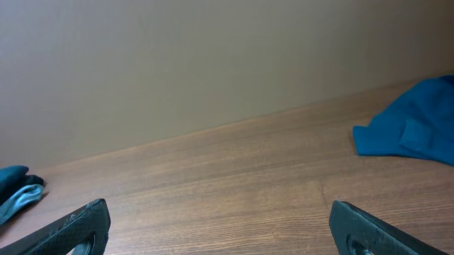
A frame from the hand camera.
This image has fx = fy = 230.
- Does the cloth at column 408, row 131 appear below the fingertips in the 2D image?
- no
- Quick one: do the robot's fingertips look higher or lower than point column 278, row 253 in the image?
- higher
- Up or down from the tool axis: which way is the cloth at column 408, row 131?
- down
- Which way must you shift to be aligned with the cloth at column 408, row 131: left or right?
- right
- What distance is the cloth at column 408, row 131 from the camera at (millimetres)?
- 368 millimeters
